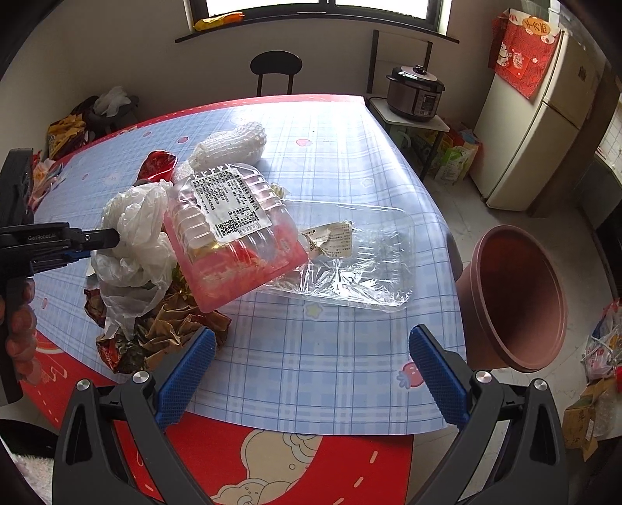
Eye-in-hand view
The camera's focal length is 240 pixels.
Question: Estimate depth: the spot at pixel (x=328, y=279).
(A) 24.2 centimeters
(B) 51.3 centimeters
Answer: A

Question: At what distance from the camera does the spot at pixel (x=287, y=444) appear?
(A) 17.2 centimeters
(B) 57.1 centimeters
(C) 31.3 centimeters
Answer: A

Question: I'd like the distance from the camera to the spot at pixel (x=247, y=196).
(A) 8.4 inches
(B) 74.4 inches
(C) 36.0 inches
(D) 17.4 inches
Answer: A

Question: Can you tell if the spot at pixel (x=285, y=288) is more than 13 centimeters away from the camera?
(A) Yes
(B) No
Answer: A

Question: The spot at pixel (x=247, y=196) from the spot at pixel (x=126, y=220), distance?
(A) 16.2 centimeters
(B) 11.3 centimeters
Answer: B

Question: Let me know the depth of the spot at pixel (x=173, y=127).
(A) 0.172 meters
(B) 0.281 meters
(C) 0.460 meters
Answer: C

